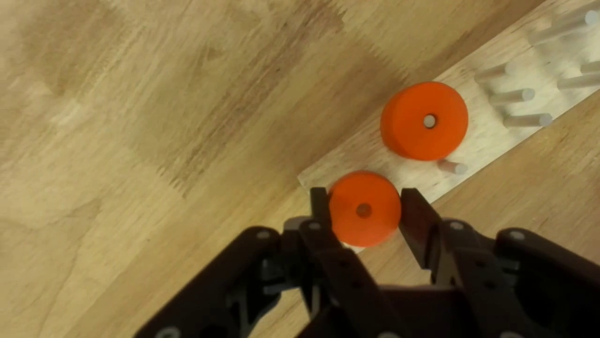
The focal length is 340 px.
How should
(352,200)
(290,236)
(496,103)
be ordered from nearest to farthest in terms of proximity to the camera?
(290,236)
(352,200)
(496,103)

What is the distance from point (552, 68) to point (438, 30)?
0.062 metres

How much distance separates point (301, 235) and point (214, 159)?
91 mm

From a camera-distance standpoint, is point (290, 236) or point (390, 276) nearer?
point (290, 236)

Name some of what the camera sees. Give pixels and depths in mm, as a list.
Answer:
- wooden rack (483, 140): 189 mm
- thicker disc (417, 125): 157 mm
- orange disc (364, 225): 158 mm

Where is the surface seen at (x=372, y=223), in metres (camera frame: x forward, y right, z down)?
(0.159, 0.033, 0.024)

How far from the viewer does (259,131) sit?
0.190 metres

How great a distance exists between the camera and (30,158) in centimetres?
19.1

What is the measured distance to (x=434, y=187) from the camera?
7.63 inches

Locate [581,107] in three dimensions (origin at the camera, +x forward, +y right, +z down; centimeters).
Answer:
(19.1, 15.5, -3.5)

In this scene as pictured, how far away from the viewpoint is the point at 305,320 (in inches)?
7.93

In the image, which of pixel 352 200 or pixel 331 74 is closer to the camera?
pixel 352 200

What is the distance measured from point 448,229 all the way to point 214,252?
0.129 meters

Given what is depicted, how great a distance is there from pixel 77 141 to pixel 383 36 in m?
0.177

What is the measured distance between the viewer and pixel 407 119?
0.516ft

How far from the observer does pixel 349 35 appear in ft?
0.609

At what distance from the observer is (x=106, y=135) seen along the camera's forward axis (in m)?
0.190

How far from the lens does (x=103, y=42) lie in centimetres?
18.5
